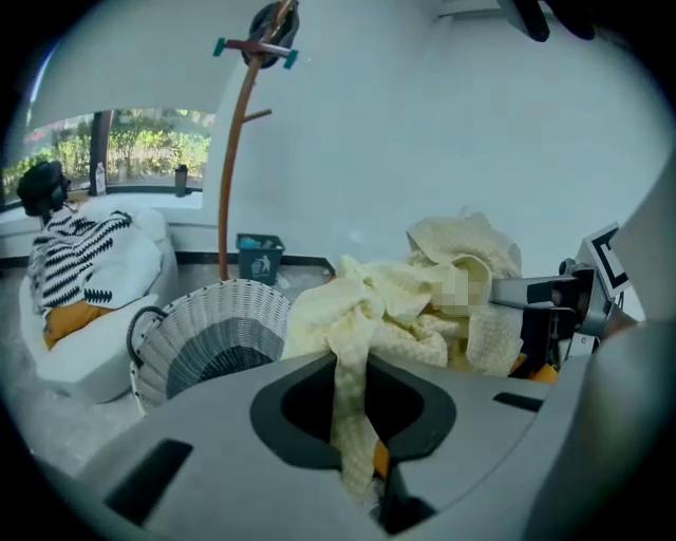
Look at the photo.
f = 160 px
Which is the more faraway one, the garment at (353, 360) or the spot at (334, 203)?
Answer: The spot at (334, 203)
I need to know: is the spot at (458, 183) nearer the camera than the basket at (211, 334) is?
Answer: Nope
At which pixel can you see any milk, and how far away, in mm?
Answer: I can't find the milk in this picture.
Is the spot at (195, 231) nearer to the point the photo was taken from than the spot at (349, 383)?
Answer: Nope
